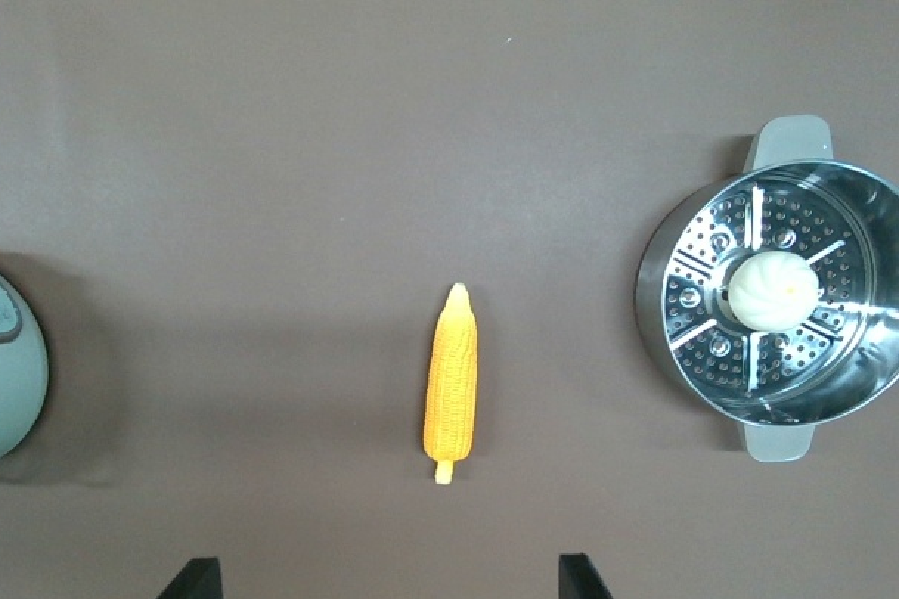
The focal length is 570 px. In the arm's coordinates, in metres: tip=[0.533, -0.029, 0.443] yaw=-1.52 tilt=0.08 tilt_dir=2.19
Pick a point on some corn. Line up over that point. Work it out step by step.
Corn: at (450, 387)
Where the gripper would land: (444, 350)
Error right in the picture ≈ 0.006 m
Error up in the picture ≈ -0.036 m
Picture right, in the arm's axes = (cos(yaw), sin(yaw)) = (cos(-1.52), sin(-1.52)) = (0.051, -0.999)
Picture up, in the arm's axes = (-sin(yaw), cos(yaw)) = (0.999, 0.051)
Move = error right × picture right + error up × picture up = 0.006 × (0.051, -0.999) + (-0.036) × (0.999, 0.051) = (-0.036, -0.008) m
Target = tip + move = (0.533, -0.029) + (-0.036, -0.008) = (0.497, -0.037) m
Length of the move = √((-0.036)² + (-0.008)²) = 0.037 m
Lined up before the move (within 0.02 m)? 0.037 ≥ 0.02, so no
